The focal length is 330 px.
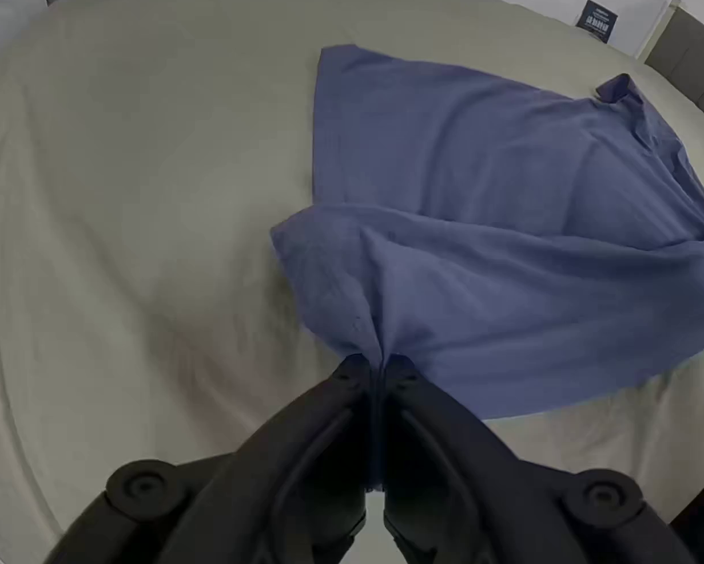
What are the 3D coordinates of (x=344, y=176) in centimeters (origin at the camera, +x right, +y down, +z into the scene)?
(-0.6, -7.3, 21.8)

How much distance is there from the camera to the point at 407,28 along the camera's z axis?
362 millimetres

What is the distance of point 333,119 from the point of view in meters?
0.242

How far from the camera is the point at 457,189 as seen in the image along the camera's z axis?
0.224 m

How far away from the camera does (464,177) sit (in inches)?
9.02

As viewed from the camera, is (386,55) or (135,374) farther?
(386,55)

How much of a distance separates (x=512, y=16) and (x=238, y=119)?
29.03 inches

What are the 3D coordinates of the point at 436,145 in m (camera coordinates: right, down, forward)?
(0.067, -0.109, 0.237)

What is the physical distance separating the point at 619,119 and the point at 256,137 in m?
0.473

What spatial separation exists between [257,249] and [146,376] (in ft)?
0.325

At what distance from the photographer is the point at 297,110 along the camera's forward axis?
24.5 centimetres

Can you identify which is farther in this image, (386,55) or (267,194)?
(386,55)

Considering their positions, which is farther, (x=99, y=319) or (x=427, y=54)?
(x=427, y=54)

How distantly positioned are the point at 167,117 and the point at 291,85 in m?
0.118

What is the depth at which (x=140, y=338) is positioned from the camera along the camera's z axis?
0.528 ft

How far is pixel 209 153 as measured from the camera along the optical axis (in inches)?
8.43

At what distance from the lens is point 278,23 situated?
1.062 ft

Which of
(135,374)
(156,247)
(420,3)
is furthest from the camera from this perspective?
(420,3)

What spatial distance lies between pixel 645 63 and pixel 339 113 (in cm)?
141.2

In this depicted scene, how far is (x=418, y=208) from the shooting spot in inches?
8.36

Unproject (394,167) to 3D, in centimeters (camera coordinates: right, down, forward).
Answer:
(3.1, -8.3, 22.5)

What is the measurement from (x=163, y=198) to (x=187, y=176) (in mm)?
24

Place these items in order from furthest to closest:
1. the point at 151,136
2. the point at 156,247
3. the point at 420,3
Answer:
1. the point at 420,3
2. the point at 151,136
3. the point at 156,247
